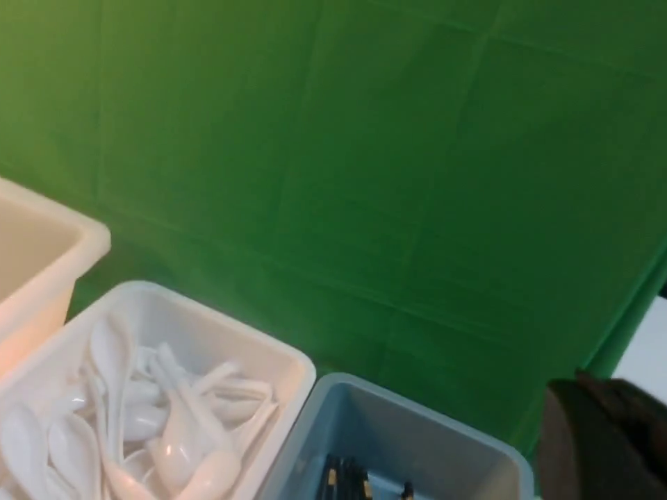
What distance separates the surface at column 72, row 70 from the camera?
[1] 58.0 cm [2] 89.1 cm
[1]
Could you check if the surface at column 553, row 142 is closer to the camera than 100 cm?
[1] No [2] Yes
[2]
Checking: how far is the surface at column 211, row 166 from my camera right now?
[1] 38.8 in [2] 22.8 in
[2]
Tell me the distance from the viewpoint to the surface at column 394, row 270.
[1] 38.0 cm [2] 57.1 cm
[2]
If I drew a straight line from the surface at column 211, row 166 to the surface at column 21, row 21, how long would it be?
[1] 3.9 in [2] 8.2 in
[2]
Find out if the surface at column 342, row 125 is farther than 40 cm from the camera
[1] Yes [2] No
[1]
